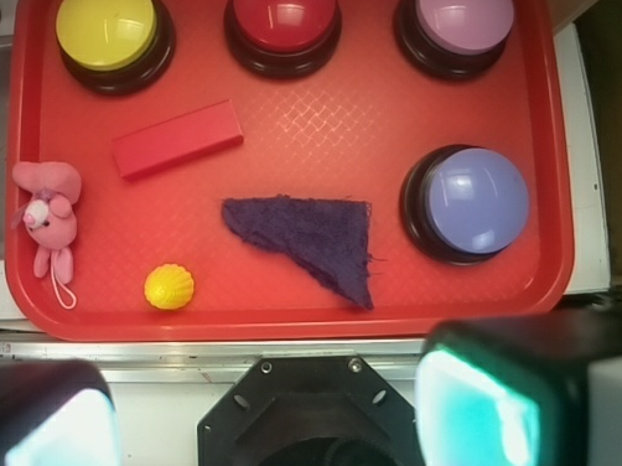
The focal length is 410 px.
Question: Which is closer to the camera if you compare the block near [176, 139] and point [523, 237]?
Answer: The block near [176, 139].

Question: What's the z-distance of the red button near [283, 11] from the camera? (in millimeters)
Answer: ~283 mm.

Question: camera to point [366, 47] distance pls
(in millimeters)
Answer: ~319 mm.

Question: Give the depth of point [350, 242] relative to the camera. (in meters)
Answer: ~0.284 m.

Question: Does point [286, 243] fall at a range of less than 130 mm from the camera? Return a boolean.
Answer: False

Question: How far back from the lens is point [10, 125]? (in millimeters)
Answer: ~270 mm.

